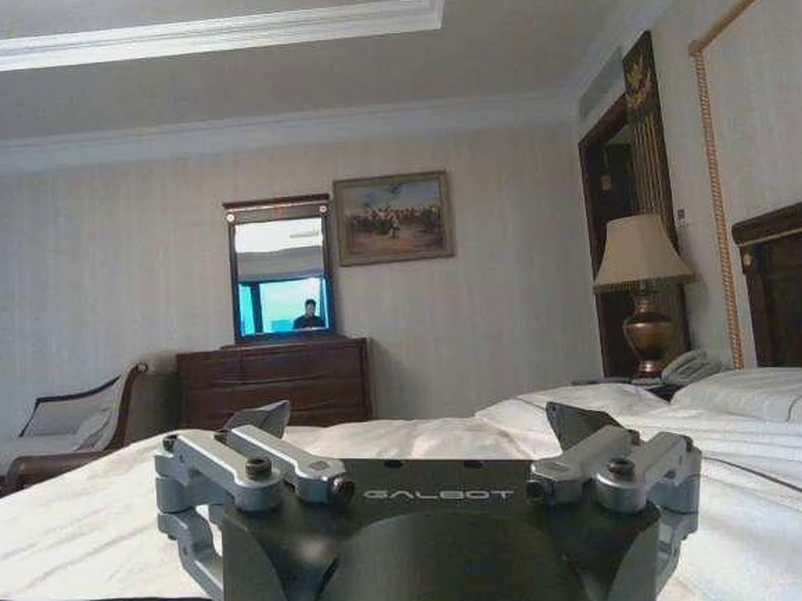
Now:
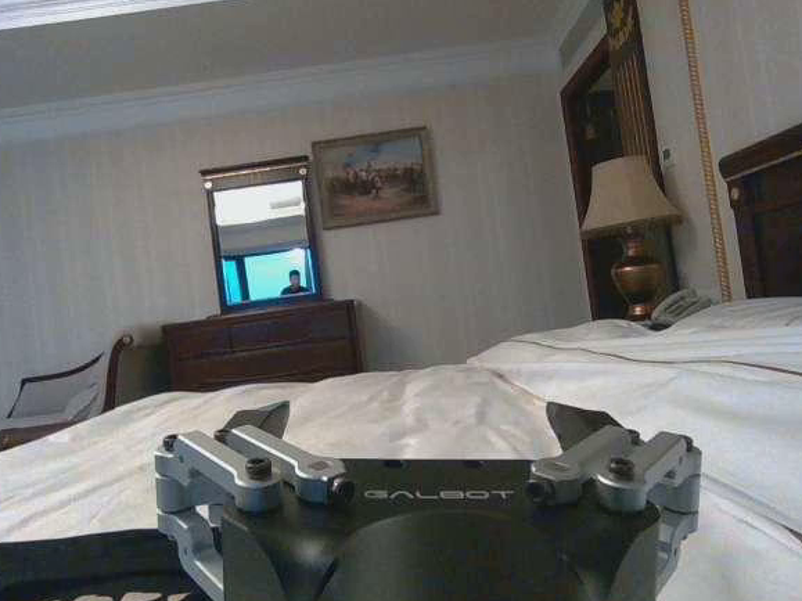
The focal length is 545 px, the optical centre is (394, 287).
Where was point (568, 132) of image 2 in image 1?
[585, 182]
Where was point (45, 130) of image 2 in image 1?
[77, 158]
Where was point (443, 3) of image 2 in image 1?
[467, 56]
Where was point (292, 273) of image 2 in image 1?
[308, 302]
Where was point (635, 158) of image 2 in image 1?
[649, 217]
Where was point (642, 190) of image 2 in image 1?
[655, 249]
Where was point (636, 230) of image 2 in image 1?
[649, 287]
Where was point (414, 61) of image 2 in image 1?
[436, 107]
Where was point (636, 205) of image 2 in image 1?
[649, 263]
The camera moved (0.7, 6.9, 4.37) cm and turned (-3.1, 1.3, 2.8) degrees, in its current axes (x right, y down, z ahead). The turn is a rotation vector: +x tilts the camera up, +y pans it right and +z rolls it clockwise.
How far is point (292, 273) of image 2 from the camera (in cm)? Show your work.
Same point in image 1: (308, 302)
Lens distortion: small
Without the rotation = (308, 302) rotated by (3.1, -1.3, -2.8) degrees = (295, 277)
Shift in y = 277 − 273 = 4 px, too small to triangulate
Depth ≈ 365.7 cm
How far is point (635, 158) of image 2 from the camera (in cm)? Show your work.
Same point in image 1: (649, 217)
Lens distortion: small
Without the rotation = (649, 217) rotated by (3.1, -1.3, -2.8) degrees = (632, 176)
Shift in y = 176 − 158 = 18 px
Pixels from centre = 176 − 287 = -111 px
Depth = (focal length × move down − pixels from centre × move ahead) / shift = (545 × 6.9 − (-111) × 4.37) / 18 = (3760.5 − (-485.07)) / 18 = 4245.57 / 18 = 235.9 cm
